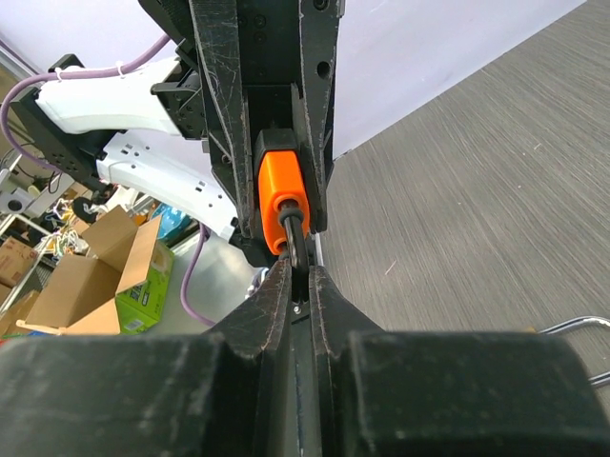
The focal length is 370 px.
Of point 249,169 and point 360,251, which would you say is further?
point 360,251

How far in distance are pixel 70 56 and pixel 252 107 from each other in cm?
34.9

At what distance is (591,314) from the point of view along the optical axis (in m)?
0.329

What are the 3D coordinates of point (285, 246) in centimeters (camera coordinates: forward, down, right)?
(15.7, 0.8, -0.9)

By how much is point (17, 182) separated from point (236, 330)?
871mm

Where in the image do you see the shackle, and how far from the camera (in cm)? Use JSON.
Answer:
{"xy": [296, 243], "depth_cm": 14.1}

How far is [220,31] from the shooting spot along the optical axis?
17.9cm

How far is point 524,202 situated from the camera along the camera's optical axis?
0.436 meters

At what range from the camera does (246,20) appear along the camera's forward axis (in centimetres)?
19.2

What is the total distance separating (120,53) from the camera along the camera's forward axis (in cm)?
64.9

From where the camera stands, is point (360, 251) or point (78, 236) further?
point (78, 236)

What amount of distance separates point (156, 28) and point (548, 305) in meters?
0.692

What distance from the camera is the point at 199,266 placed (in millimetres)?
827

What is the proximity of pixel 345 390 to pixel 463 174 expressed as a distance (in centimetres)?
53.1

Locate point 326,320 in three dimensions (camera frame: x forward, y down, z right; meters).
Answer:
(0.087, 0.022, 0.005)

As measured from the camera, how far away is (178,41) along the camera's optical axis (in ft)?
0.930

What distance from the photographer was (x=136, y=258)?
2.509 feet

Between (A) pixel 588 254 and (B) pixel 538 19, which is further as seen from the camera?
(B) pixel 538 19
